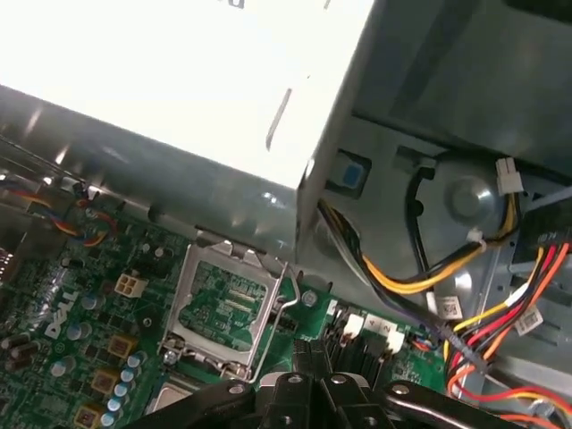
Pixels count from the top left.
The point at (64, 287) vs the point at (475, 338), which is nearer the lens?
the point at (475, 338)

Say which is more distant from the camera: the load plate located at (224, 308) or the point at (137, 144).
the load plate located at (224, 308)

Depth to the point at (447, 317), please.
19.2 centimetres

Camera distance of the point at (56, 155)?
14.1 centimetres

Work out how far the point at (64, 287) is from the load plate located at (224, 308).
9.0 centimetres

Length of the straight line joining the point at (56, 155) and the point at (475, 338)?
18.9 centimetres

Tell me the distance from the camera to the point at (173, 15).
6.1 centimetres

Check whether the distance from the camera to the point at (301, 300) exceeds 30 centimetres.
no

